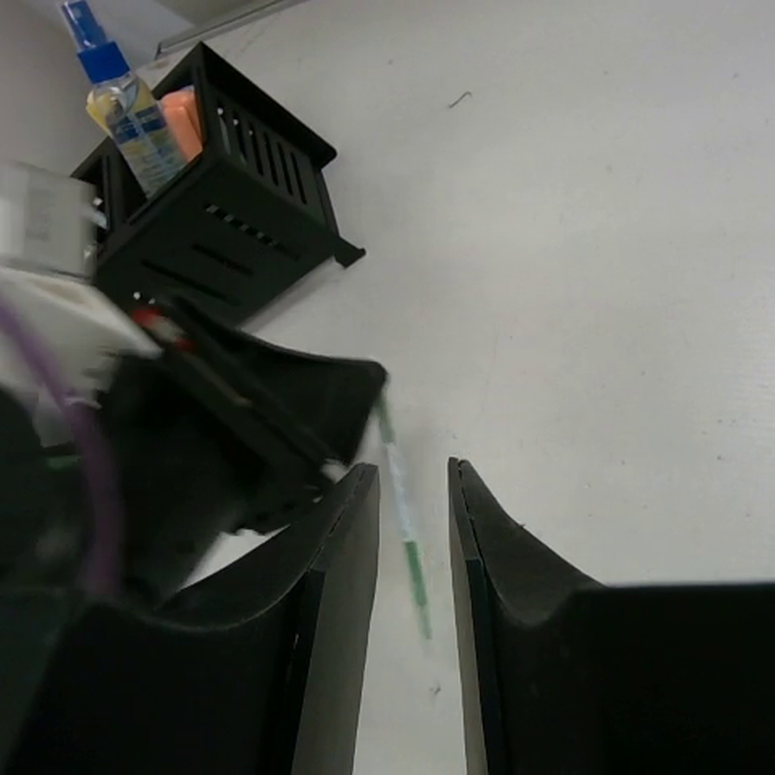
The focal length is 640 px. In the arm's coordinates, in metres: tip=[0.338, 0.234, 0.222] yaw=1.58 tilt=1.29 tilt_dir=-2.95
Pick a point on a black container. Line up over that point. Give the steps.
Black container: pixel (244, 222)
Spot straight below the gripper: (650, 551)
Offset right in the image ≈ -0.195 m
Offset up in the image ≈ 0.204 m
Image right, in the arm's axes = (cos(yaw), sin(yaw)) = (cos(1.58), sin(1.58)) = (-0.009, 1.000)
Image up, in the arm's axes = (-sin(yaw), cos(yaw)) = (-1.000, -0.009)
Move = offset right × image right + offset up × image up = -0.195 × (-0.009, 1.000) + 0.204 × (-1.000, -0.009) = (-0.202, -0.197) m
Target = tip + move = (0.338, 0.234) + (-0.202, -0.197) = (0.136, 0.037) m
Length of the move = √((-0.202)² + (-0.197)²) = 0.282 m
Already lined up (within 0.02 m)? 0.282 ≥ 0.02, so no
